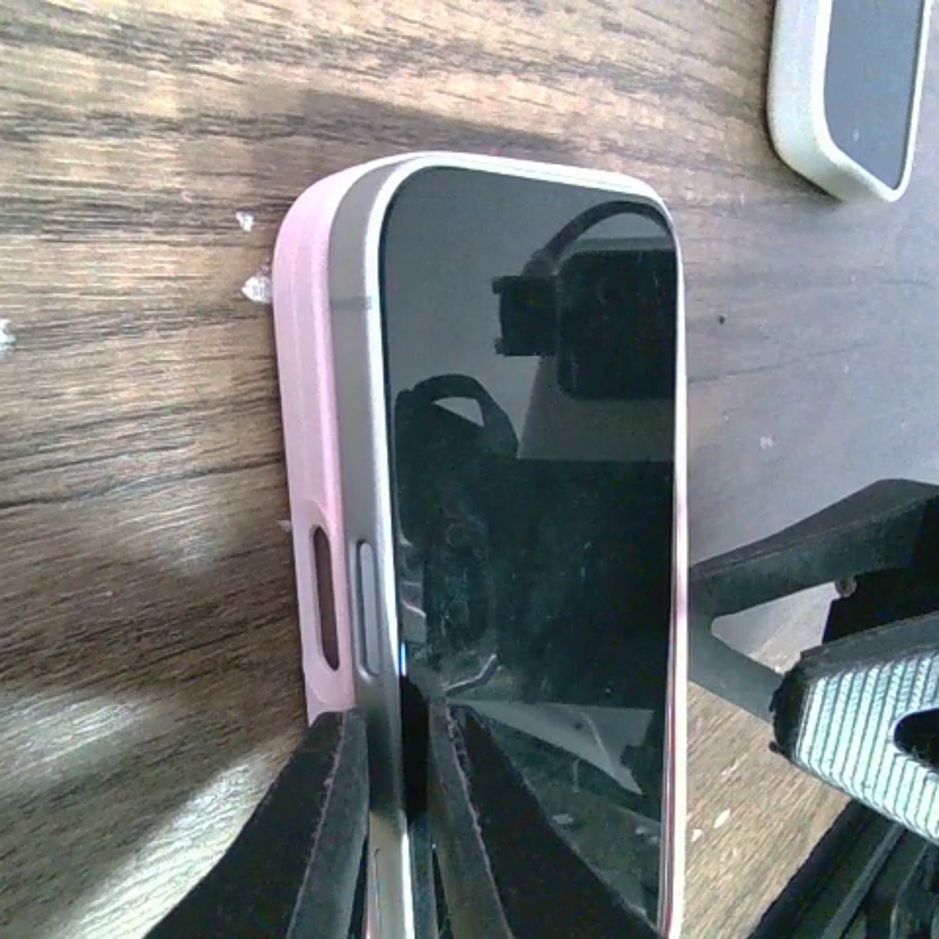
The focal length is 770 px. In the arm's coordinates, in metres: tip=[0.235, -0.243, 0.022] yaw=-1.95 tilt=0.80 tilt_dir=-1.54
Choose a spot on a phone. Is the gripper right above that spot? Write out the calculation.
Phone: pixel (482, 308)
Spot straight below the gripper: (396, 755)
Error right in the picture: about 0.014 m
Error up in the picture: about 0.055 m
Picture right, in the arm's axes = (cos(yaw), sin(yaw)) = (cos(-1.95), sin(-1.95)) = (-0.370, -0.929)
Picture up, in the arm's axes = (-sin(yaw), cos(yaw)) = (0.929, -0.370)
Move = error right * picture right + error up * picture up = 0.014 * (-0.370, -0.929) + 0.055 * (0.929, -0.370) = (0.046, -0.033) m
New position = tip + move = (0.235, -0.243) + (0.046, -0.033) = (0.281, -0.276) m
Length of the move = sqrt(0.046^2 + (-0.033)^2) = 0.057 m
Lined up (within 0.02 m)? 0.057 >= 0.02, so no
